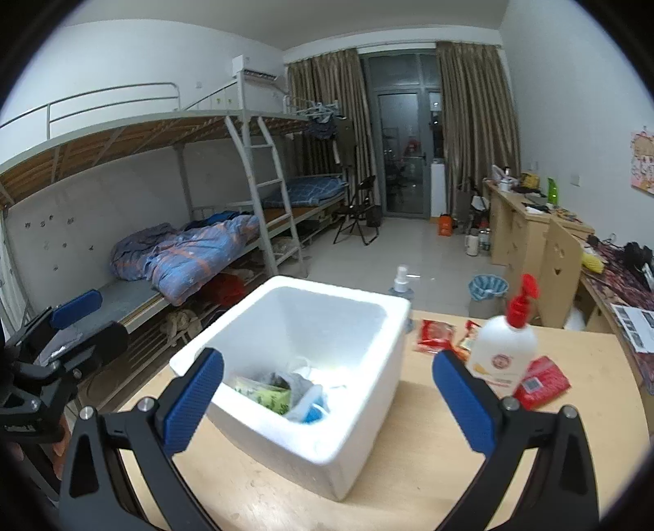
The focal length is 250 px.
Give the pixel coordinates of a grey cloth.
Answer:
[296,384]

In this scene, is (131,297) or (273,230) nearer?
(131,297)

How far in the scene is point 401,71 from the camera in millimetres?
2563

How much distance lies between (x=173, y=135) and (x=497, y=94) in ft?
12.221

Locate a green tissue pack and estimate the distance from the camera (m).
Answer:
[272, 398], 0.236 m

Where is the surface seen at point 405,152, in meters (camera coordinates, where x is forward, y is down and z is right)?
(3.179, -1.814, 1.130)

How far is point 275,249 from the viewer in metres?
2.267

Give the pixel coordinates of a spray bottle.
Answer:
(402, 282)

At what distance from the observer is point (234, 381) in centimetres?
24.7

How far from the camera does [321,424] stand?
13.7 cm

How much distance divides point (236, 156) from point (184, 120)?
156.0cm

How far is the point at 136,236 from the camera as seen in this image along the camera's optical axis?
1627 millimetres

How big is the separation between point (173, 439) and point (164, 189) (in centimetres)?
258.2

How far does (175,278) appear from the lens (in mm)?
1156

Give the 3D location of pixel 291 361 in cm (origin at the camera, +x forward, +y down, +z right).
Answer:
(33.4, 11.6, -5.0)

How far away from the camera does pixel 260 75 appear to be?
2524 millimetres

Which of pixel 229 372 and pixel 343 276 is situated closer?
pixel 229 372

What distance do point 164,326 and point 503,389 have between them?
1.845 meters

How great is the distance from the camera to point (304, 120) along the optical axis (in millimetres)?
2310

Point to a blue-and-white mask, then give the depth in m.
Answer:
(313, 407), 0.207 m

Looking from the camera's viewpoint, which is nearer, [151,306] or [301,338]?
[301,338]
